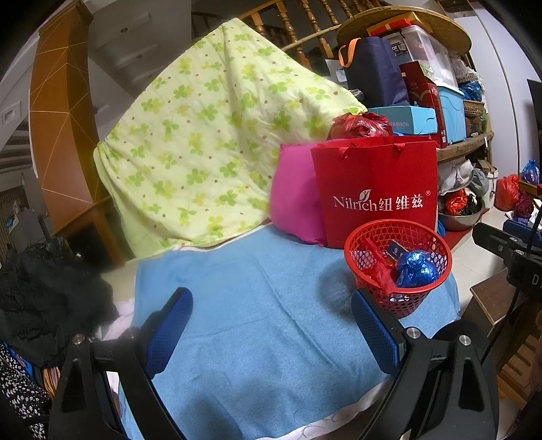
Report the depth value at the small dark blue packet @ (395, 249).
Answer: 43.1 cm
camera to the green clover quilt @ (207, 149) longer than camera to point (348, 121)?
Answer: Yes
In this picture, how far from the camera is the pink cushion @ (293, 196)?
Answer: 74.5 cm
How far is the small dark blue packet @ (395, 249) located from the green clover quilt @ (207, 149)?
Answer: 109.2 cm
Answer this for the image: the red wrapper @ (379, 271) closer to the camera than point (196, 303)?
Answer: Yes
what depth is the red paper bag @ (376, 190) at
Answer: 46.7 cm
